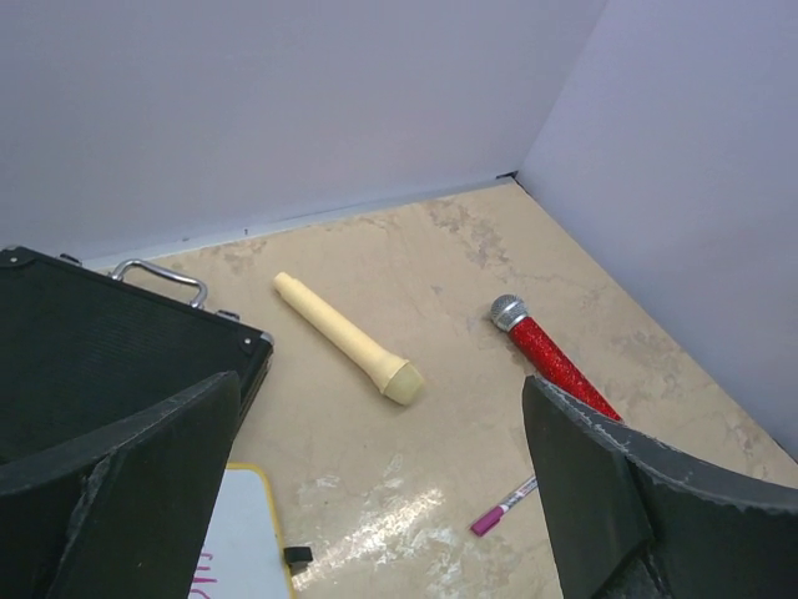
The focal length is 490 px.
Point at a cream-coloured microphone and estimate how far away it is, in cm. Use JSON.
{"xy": [397, 379], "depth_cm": 54.9}
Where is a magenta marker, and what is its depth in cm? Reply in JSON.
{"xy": [491, 517], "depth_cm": 51.6}
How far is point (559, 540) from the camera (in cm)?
11.3
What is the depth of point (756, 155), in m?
0.675
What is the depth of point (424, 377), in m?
0.613
